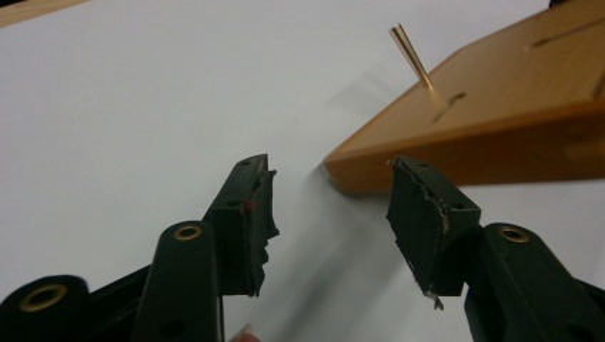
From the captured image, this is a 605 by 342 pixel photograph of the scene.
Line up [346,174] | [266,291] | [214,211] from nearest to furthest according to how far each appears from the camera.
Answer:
[214,211] < [266,291] < [346,174]

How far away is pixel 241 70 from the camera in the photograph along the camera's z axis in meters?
0.235

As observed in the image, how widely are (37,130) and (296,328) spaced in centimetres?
19.5

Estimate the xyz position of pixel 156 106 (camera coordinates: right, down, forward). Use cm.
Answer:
(-9.8, -4.4, 20.7)

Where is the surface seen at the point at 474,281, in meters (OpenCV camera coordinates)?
(0.038, 0.025, 0.069)

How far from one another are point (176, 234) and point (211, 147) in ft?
0.406

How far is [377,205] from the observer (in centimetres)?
16.7

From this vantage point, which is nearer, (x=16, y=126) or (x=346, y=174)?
(x=346, y=174)

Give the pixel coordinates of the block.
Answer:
(484, 113)

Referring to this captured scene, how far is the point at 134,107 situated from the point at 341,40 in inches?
6.78

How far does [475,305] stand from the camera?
0.220ft

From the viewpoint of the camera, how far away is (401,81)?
234 mm

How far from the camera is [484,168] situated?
0.337 ft

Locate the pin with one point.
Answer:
(410,54)

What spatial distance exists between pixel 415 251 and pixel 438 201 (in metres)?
0.016

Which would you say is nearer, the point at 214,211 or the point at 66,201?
the point at 214,211

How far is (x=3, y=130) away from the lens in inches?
7.44

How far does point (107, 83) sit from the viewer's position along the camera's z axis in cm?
21.9

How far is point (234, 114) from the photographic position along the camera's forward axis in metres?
0.205
